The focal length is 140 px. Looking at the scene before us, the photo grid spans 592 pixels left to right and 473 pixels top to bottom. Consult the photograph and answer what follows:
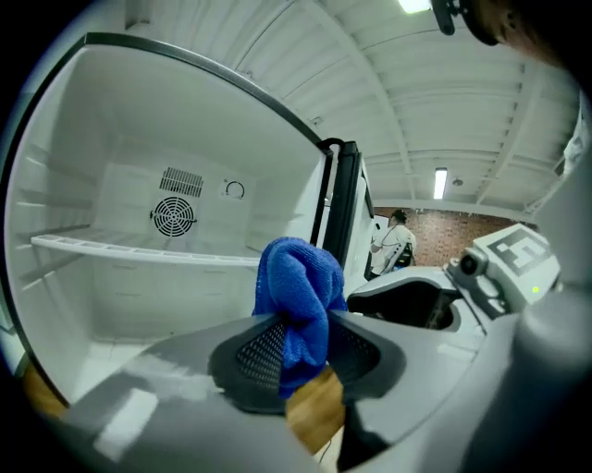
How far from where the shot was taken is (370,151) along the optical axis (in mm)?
2164

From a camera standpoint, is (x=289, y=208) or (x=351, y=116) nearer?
(x=289, y=208)

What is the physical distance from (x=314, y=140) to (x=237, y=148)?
137 mm

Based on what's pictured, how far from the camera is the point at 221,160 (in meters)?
0.254

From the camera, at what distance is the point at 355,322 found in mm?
77

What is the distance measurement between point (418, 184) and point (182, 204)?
3.750 m

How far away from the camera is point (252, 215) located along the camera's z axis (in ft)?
1.110

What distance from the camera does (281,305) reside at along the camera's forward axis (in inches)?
3.67

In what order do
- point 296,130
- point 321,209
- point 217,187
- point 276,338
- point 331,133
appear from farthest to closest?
1. point 331,133
2. point 217,187
3. point 321,209
4. point 296,130
5. point 276,338

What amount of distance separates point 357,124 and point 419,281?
2449 millimetres

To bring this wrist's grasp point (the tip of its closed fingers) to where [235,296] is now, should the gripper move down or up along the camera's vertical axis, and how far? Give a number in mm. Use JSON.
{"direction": "down", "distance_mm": 98}

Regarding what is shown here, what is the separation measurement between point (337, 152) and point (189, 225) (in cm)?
32.0

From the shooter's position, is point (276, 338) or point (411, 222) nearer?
point (276, 338)

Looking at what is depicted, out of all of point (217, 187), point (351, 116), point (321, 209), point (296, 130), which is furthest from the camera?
point (351, 116)

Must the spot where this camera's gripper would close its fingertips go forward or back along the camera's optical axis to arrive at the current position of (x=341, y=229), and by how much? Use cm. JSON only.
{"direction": "forward", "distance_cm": 9.0}

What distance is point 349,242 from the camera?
206 mm

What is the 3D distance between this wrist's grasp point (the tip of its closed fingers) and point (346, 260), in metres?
0.118

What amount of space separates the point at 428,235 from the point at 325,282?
379.5 cm

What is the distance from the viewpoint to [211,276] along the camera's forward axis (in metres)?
0.304

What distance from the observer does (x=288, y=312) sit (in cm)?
9.2

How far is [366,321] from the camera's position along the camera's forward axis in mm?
77

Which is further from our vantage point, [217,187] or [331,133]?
[331,133]

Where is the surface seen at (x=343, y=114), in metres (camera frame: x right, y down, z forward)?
(0.599, -1.786, 1.523)

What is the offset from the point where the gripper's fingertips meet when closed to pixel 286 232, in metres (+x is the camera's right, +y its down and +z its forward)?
(-0.033, -0.068, 0.132)

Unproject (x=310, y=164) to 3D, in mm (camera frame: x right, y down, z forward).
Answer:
(16, -130, 222)

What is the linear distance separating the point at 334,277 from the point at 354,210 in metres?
0.141

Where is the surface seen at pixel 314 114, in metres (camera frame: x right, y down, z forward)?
(0.192, -1.876, 1.645)
